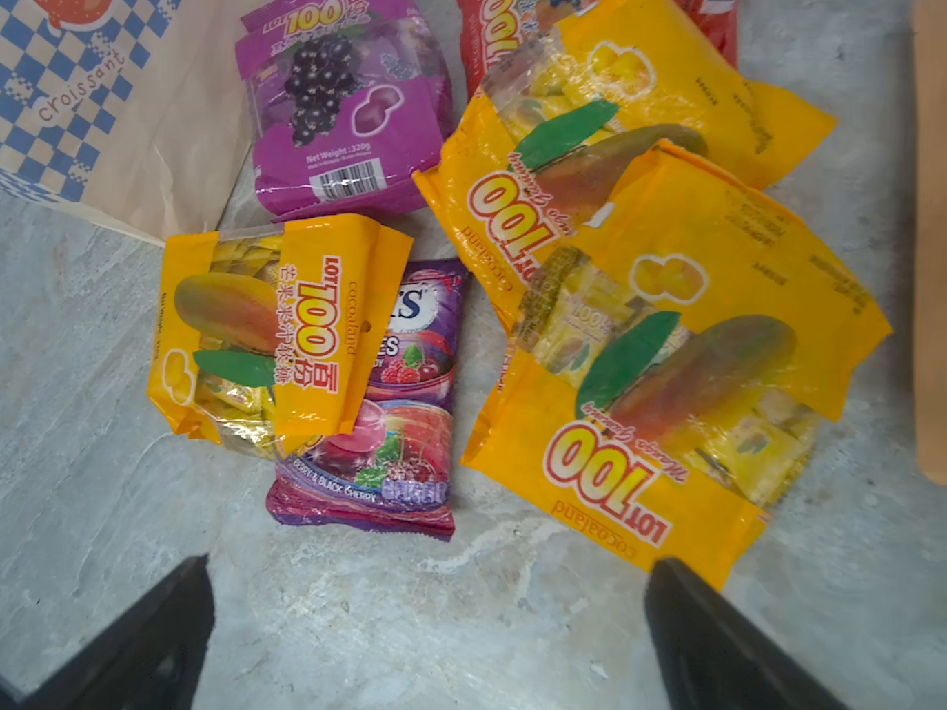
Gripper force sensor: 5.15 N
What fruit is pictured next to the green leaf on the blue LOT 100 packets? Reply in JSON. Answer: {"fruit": "mango", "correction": "The LOT 100 packets with the green leaf are yellow, not blue."}
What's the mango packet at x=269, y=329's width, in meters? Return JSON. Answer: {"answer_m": 0.152}
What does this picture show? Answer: Several colourful packets of fruit candy and a printed paper bag lie on a grey surface, with dark gripper fingers blurred at the bottom edge.
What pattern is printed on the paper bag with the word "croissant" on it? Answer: It has a blue and white checkered pattern.
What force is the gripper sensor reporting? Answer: The gripper force sensor reports 5.15 N.
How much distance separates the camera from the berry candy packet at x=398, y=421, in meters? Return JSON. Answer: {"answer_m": 0.280}
